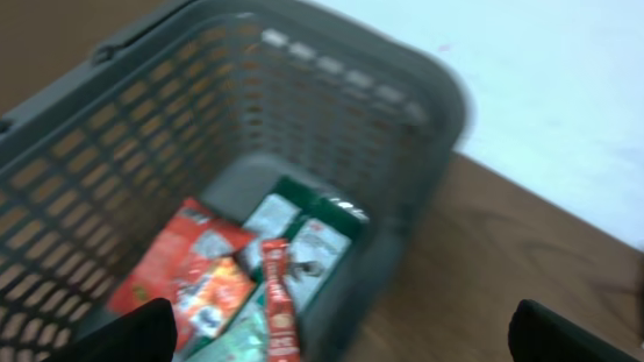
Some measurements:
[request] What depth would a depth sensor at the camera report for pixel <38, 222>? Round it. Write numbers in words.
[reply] thirteen inches
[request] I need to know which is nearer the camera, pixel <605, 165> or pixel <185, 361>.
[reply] pixel <185, 361>
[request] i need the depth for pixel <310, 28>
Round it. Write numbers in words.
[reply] fifteen inches
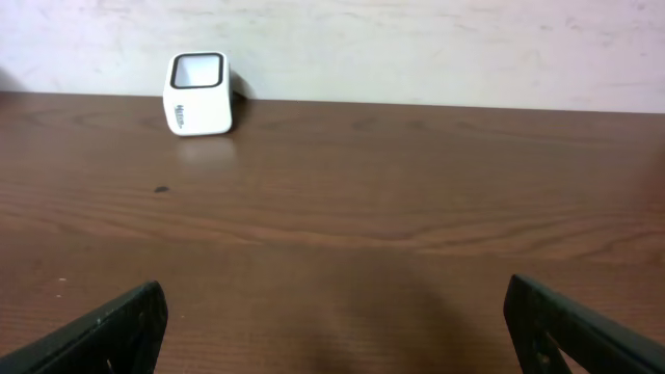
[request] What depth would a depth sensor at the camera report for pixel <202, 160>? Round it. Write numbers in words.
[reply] seventeen inches
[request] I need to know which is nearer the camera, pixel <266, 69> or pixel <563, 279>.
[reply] pixel <563, 279>
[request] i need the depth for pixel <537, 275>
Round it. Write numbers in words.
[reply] eleven inches
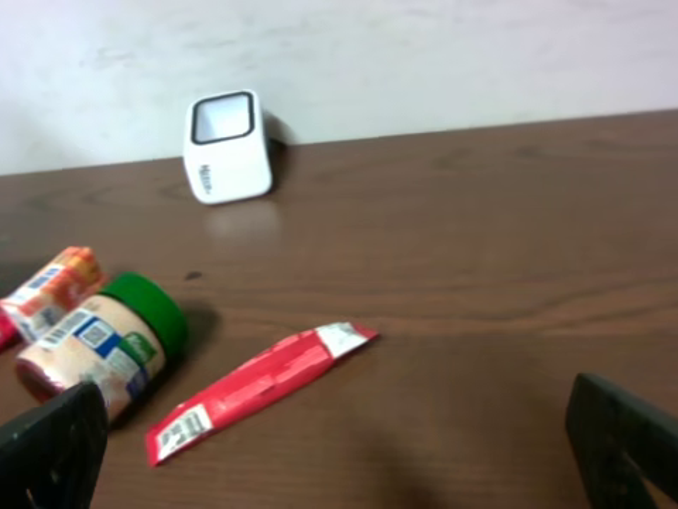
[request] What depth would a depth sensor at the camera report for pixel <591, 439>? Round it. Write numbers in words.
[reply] four inches
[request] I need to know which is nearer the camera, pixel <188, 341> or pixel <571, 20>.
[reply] pixel <188, 341>
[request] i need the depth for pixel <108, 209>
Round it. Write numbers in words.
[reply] twenty-one inches
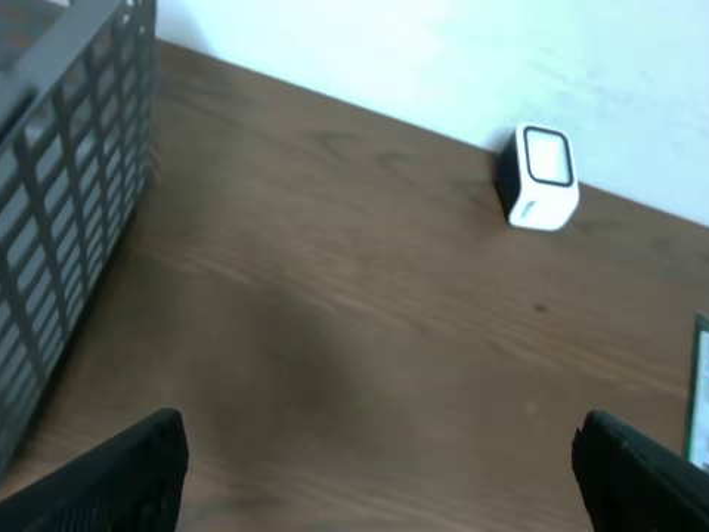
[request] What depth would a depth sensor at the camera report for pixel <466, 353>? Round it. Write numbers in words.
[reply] twenty inches
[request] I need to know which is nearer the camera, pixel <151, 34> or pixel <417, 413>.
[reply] pixel <151, 34>
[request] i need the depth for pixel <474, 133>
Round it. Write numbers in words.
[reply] twenty-eight inches
